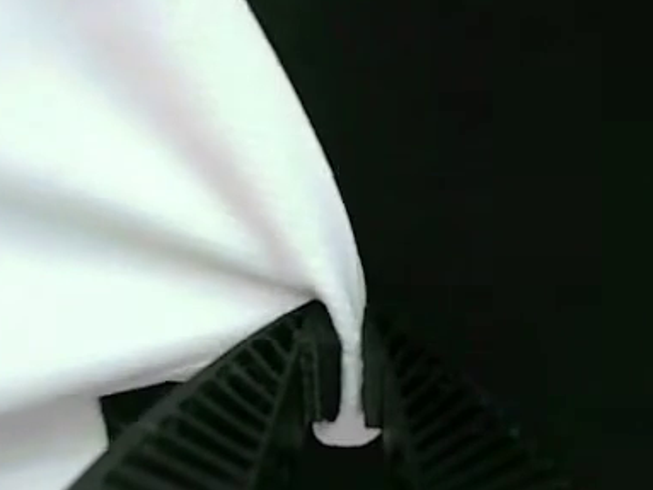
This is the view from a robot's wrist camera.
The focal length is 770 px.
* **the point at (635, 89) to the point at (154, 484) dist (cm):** 10.6
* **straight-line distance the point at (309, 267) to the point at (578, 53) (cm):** 6.2
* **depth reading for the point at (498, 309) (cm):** 15.2
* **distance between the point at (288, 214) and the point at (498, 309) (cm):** 4.7
